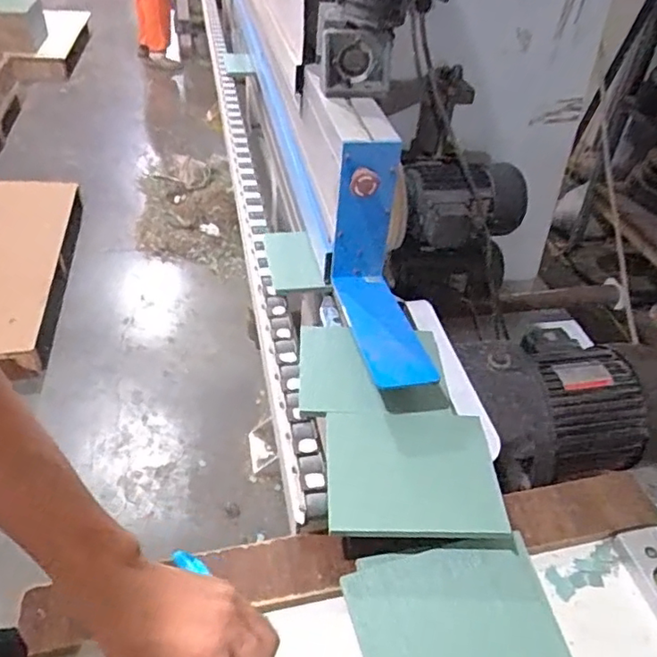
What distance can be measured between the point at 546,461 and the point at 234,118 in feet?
3.326

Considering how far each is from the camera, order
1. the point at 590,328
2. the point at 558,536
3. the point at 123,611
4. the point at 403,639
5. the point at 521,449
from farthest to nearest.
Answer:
the point at 590,328 → the point at 521,449 → the point at 558,536 → the point at 403,639 → the point at 123,611

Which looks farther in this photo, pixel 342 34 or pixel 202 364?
pixel 202 364

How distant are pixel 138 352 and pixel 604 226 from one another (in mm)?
1929

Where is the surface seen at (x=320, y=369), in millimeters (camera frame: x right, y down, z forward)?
(-11, 54, 778)

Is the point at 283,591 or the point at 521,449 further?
the point at 521,449

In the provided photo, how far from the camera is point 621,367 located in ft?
2.968

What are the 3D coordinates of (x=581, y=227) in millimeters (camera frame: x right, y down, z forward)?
(1098, -439, 2524)

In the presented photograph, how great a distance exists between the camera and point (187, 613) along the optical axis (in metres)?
0.399

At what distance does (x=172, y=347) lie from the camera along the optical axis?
207.1 centimetres

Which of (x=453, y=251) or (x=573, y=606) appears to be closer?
(x=573, y=606)

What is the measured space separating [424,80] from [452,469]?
2.116 ft

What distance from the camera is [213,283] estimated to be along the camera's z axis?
7.540 feet

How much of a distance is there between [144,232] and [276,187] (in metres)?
1.323

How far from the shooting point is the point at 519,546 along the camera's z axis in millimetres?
634

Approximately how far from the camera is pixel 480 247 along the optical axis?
0.947 meters

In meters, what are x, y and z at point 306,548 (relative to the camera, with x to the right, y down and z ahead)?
(-0.024, 0.241, 0.637)

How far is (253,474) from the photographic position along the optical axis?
1.653m

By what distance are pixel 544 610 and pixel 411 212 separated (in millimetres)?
589

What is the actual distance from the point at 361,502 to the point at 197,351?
148.9cm

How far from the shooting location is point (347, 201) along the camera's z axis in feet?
2.585

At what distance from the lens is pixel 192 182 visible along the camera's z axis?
267.7cm

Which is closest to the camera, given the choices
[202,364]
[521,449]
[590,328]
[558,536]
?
[558,536]
